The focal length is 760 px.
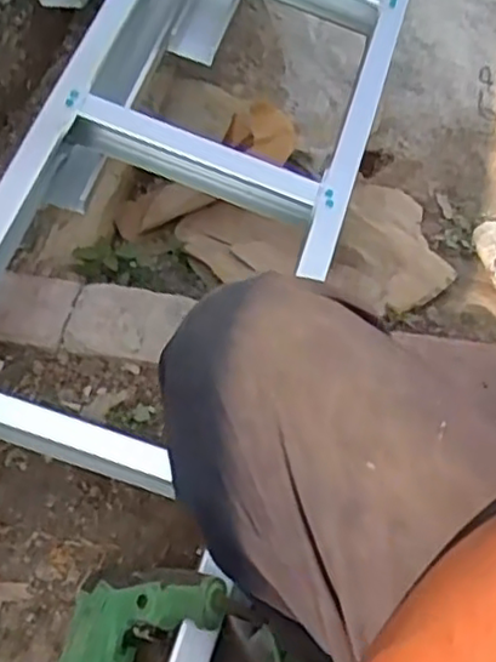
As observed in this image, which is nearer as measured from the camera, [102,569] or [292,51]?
[102,569]

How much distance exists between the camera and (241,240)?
4.242ft

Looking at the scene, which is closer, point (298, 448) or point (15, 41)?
point (298, 448)

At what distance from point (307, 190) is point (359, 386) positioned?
608mm

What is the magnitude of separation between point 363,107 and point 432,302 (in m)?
0.335

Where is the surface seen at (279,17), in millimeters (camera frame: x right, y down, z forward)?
(65, -645, 1515)

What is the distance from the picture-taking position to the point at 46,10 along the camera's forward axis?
3.928 feet

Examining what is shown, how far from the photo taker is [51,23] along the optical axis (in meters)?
1.226

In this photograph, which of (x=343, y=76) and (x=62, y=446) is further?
(x=343, y=76)

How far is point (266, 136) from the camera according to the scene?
1329 mm

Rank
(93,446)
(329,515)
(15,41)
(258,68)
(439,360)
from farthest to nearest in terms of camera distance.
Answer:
1. (258,68)
2. (15,41)
3. (439,360)
4. (93,446)
5. (329,515)

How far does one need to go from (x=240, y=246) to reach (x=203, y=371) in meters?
0.866

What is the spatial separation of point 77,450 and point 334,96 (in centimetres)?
98.8

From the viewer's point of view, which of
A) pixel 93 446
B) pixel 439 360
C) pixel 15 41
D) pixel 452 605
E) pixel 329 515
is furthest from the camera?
pixel 15 41

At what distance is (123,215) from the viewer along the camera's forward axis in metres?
1.389

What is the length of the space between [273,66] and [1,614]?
112.0 cm

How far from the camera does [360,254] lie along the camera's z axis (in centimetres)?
120.1

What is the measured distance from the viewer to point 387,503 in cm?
39.9

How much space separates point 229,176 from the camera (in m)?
0.986

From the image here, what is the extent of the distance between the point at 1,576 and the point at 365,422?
0.599 meters

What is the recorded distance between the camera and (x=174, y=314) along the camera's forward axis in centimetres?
101.1

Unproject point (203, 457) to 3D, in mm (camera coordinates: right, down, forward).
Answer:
(-26, 72, 441)

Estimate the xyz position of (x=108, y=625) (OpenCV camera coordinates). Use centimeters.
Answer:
(-13.6, 28.7, 76.8)
